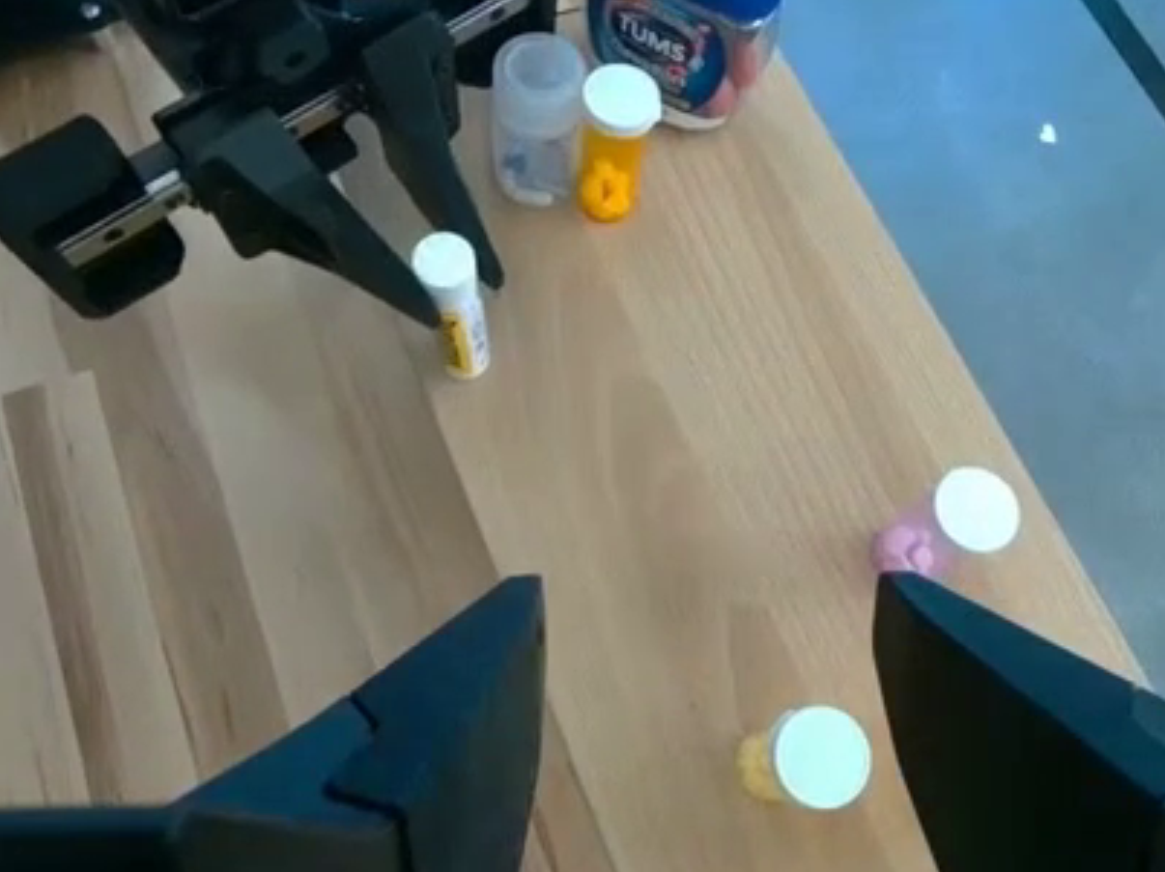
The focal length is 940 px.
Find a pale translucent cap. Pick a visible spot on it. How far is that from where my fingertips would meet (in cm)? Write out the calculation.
Where the fingertips would meet: at (726, 610), depth ~ 10.9 cm
Pale translucent cap: at (975, 502), depth ~ 27.9 cm
Forward = object depth - fingertip depth = 27.9 - 10.9 = 17.0 cm
Right of the fingertips ~ 9.1 cm
Down from the fingertips ~ -0.3 cm
Total distance = sqrt(forward**2 + right**2 + down**2) = sqrt(17.0**2 + 9.1**2 + (-0.3)**2) = 19.3 cm
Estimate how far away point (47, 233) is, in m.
0.270
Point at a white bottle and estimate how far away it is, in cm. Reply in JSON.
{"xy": [447, 256], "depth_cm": 28.4}
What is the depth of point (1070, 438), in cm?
150.5
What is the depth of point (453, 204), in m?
0.306
